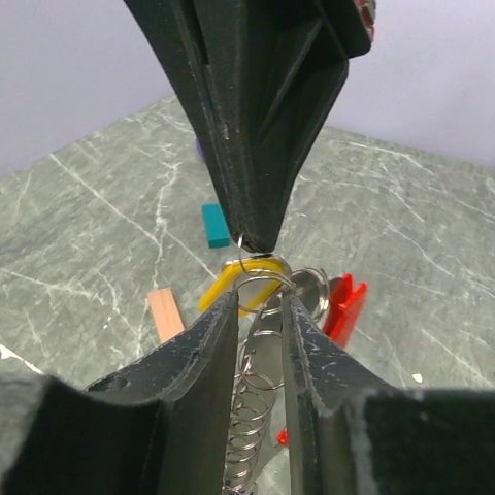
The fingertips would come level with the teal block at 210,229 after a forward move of 11.2 inches.
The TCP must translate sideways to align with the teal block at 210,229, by 3.1 inches left.
